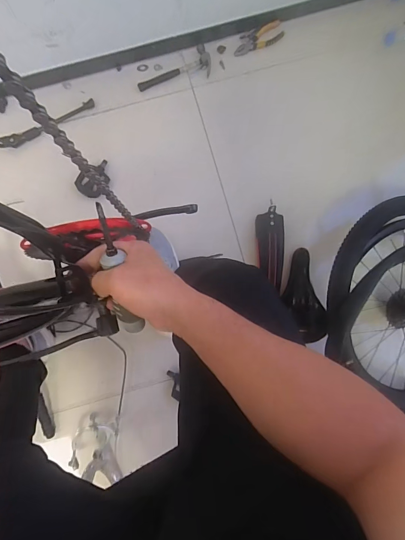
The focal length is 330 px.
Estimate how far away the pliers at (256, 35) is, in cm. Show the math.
Edges: (234, 51), (284, 32)
True size parallel to the image plane ≈ 15.6 cm
Apparent size = √((284 − 234)² + (51 − 32)²) = 53 px
Depth = focal length × true size ÷ apparent size = 330 × 15.6 ÷ 53 = 97.1 cm
